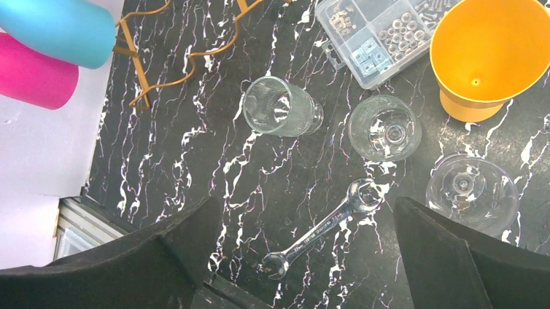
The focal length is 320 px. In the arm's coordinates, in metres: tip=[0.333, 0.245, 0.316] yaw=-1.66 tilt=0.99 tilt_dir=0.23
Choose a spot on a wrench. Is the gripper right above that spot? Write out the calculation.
Wrench: pixel (362, 202)
Going straight down, the gripper lands at: (402, 184)
Offset right in the image ≈ -0.054 m
Offset up in the image ≈ -0.025 m
Image right, in the arm's axes = (cos(yaw), sin(yaw)) = (cos(-1.66), sin(-1.66)) = (-0.089, -0.996)
Image up, in the arm's axes = (-sin(yaw), cos(yaw)) = (0.996, -0.089)
Move = offset right × image right + offset up × image up = -0.054 × (-0.089, -0.996) + (-0.025) × (0.996, -0.089) = (-0.020, 0.056) m
New position = tip + move = (0.333, 0.245) + (-0.020, 0.056) = (0.313, 0.301) m
Length of the move = √((-0.020)² + 0.056²) = 0.059 m
Lined up (within 0.02 m)? 0.059 ≥ 0.02, so no
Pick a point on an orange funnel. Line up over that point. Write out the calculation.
Orange funnel: pixel (492, 49)
Going straight down, the gripper lands at: (402, 184)
Offset right in the image ≈ 0.098 m
Offset up in the image ≈ 0.126 m
Image right, in the arm's axes = (cos(yaw), sin(yaw)) = (cos(-1.66), sin(-1.66)) = (-0.089, -0.996)
Image up, in the arm's axes = (-sin(yaw), cos(yaw)) = (0.996, -0.089)
Move = offset right × image right + offset up × image up = 0.098 × (-0.089, -0.996) + 0.126 × (0.996, -0.089) = (0.117, -0.109) m
New position = tip + move = (0.333, 0.245) + (0.117, -0.109) = (0.450, 0.136) m
Length of the move = √(0.117² + (-0.109)²) = 0.160 m
Lined up before moving (within 0.02 m)? 0.160 ≥ 0.02, so no
